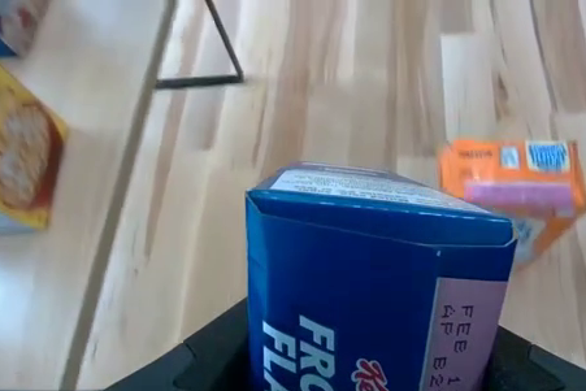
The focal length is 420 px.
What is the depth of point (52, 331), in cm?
21.1
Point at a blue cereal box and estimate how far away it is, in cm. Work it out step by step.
Pixel: (380, 326)
Endpoints: (248, 316), (499, 316)
Size in the image = 499 - 248 = 251 px
Actual size: about 4.0 cm
Distance from the camera = focal length * actual size / size in the image = 420 * 4.0 / 251 = 6.7 cm
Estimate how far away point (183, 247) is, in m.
0.386
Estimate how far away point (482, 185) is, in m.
0.228
